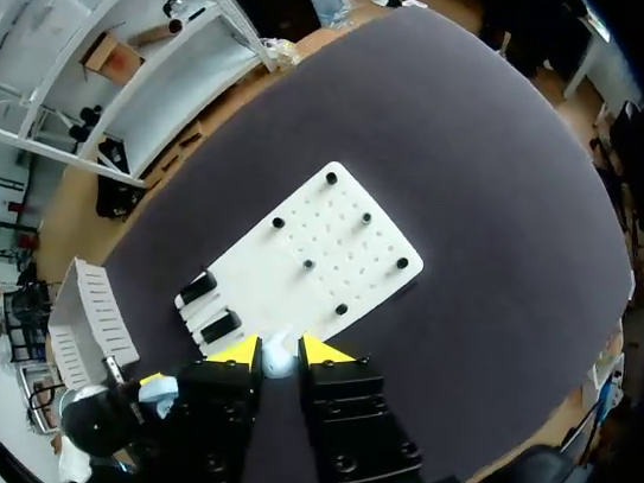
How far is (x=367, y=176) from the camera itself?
28.5cm

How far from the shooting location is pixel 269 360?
9.6 centimetres

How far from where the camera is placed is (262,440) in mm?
267

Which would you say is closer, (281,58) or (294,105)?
(294,105)

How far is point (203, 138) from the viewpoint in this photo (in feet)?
4.24

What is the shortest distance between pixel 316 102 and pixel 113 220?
6.322ft

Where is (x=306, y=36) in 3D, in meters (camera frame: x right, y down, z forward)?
(-0.043, -1.338, 1.228)

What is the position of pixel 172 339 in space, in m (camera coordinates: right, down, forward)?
(-0.226, 0.153, 0.315)

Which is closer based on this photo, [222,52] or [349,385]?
[349,385]

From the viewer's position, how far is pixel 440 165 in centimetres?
26.8

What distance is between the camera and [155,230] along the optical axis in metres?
0.35

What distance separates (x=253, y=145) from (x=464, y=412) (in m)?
0.46

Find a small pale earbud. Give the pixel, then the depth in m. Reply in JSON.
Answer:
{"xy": [276, 357], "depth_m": 0.097}

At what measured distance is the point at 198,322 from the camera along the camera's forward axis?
300 mm

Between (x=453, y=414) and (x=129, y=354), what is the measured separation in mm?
516

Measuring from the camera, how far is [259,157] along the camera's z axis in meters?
0.32

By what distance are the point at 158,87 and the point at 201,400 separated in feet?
6.34

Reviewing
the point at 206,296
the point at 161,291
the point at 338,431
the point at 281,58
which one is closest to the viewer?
the point at 338,431
